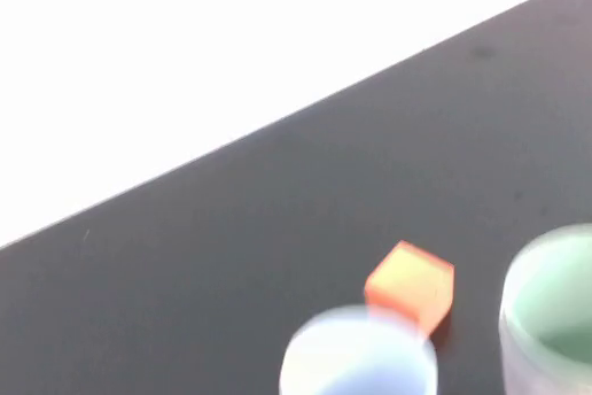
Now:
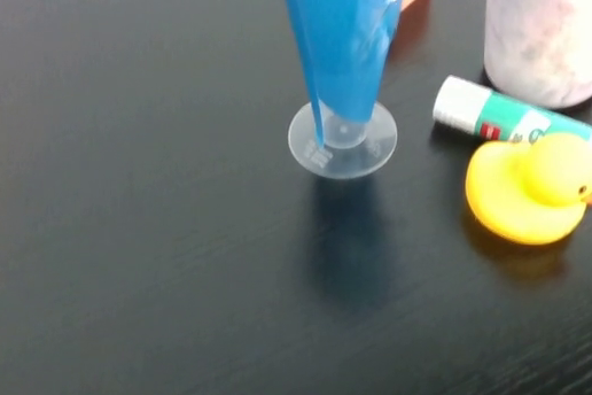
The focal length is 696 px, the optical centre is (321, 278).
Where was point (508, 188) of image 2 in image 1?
out of view
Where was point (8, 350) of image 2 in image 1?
out of view
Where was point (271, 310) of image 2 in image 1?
out of view
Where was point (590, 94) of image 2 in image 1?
out of view
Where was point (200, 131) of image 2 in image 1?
out of view
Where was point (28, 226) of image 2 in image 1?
out of view
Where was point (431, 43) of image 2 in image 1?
[455, 374]
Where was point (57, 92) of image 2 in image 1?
out of view
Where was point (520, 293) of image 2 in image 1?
out of view
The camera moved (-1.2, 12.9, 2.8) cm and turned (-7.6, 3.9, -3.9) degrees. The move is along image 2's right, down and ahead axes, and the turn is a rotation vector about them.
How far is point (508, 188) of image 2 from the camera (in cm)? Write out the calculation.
Match in image 1: out of view, so can't triangulate
Depth ~ 28.2 cm
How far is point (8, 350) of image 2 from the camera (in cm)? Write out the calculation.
Match in image 1: out of view, so can't triangulate
Depth ~ 27.4 cm
